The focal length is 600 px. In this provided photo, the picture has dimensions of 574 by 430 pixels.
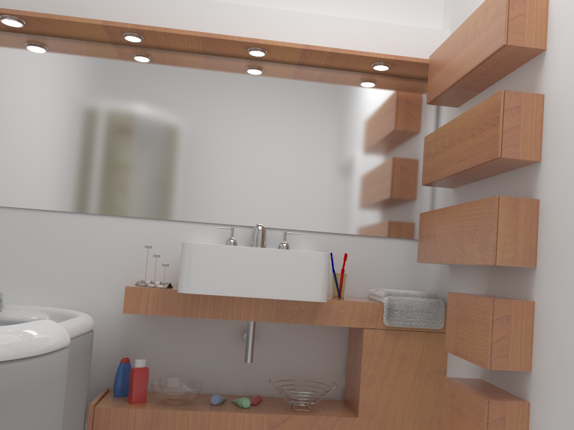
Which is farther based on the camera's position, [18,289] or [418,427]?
[18,289]

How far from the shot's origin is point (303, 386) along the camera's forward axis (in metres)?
3.15

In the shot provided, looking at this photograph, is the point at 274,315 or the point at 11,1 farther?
the point at 11,1

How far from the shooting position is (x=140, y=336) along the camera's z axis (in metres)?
3.09

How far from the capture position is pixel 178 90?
3.19 meters

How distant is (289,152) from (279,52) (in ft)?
1.69

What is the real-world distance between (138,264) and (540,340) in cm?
196

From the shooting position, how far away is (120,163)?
10.3 ft

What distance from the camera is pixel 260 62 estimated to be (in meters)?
3.24

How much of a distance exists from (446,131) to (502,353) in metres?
1.04

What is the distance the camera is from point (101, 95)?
3.15m

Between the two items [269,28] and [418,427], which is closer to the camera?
[418,427]

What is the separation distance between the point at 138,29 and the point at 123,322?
144cm

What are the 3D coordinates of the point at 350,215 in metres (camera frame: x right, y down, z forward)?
(0.34, 0.00, 3.23)

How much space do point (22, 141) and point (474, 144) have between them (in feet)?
7.20

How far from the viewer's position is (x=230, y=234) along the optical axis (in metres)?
3.17

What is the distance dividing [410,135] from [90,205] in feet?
5.66

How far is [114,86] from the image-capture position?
3157 mm

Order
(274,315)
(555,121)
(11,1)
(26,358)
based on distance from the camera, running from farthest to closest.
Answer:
(11,1) > (274,315) > (555,121) > (26,358)

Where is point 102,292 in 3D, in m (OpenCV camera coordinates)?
(-0.93, 0.39, 3.09)

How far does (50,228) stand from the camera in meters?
3.09

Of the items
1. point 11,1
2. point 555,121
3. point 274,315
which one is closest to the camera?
point 555,121

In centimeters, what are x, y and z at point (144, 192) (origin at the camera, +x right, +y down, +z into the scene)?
(-73, -12, 313)
